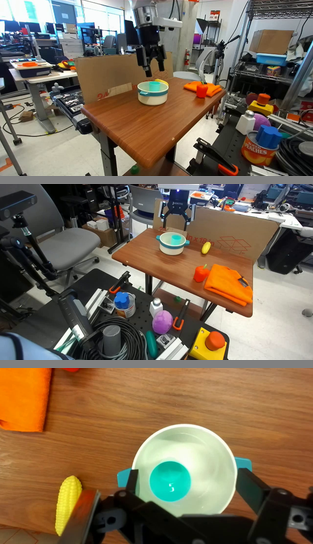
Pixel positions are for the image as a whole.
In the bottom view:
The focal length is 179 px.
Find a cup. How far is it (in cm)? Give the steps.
Location: (170, 481)
Opposite edges: (149, 481), (190, 481)
Size in pixels = 190 − 149 = 41 px
Physical size ≈ 5.3 cm
Distance from the camera = focal length × physical size / size in pixels = 179 × 5.3 / 41 = 23.1 cm
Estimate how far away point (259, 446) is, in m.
0.269
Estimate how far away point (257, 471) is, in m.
0.273
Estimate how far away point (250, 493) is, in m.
0.139
